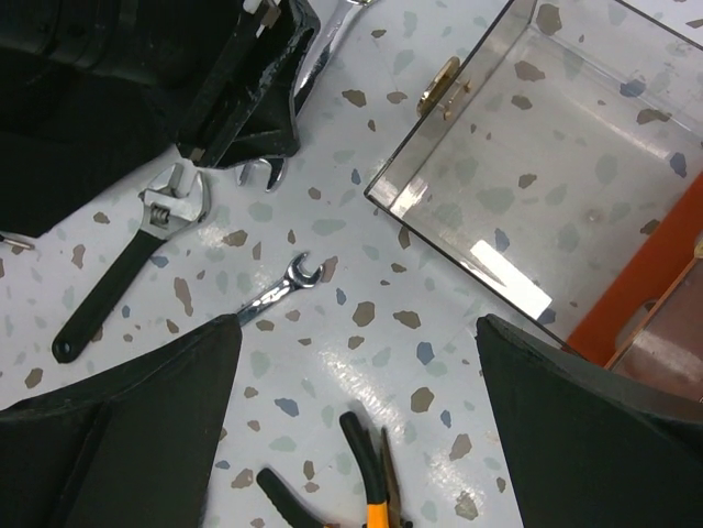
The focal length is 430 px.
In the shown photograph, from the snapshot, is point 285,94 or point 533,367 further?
point 285,94

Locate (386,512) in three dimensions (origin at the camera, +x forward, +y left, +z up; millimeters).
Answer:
(281, -17, -158)

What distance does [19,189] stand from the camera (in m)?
0.34

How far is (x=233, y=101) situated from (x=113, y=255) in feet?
0.65

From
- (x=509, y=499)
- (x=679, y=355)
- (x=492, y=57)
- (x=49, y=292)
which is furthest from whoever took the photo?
(x=49, y=292)

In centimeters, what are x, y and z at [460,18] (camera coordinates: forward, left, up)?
(29.4, -6.9, 17.3)

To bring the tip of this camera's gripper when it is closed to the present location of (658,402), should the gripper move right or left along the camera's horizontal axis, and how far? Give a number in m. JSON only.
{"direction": "right", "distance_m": 0.053}

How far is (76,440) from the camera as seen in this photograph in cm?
6.4

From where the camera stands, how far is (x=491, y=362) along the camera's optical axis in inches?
5.20

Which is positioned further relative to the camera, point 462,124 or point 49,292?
point 49,292

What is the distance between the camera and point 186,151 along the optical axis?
0.22 meters

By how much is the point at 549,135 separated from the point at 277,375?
0.25 meters

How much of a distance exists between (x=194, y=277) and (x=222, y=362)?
21.6 cm

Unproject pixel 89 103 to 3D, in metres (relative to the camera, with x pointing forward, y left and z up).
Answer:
(0.334, 0.212, 0.130)

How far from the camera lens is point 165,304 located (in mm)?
332

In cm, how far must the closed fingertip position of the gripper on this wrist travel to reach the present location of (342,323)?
16.0

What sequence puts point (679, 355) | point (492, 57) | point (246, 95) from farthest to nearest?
point (492, 57) > point (246, 95) > point (679, 355)

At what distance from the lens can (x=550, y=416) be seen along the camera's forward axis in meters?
0.09

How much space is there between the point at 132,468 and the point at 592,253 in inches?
11.10

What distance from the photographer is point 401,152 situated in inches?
9.47

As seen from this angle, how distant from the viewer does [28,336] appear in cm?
35.3

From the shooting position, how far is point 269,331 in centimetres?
31.7

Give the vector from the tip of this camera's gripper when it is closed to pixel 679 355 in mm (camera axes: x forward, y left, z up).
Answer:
(35, -140, -19)

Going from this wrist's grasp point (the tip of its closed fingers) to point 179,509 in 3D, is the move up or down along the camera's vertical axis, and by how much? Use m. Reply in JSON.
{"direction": "down", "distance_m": 0.038}

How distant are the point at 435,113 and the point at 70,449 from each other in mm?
230

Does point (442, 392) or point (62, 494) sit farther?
point (442, 392)

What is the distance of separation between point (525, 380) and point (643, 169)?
0.24 metres
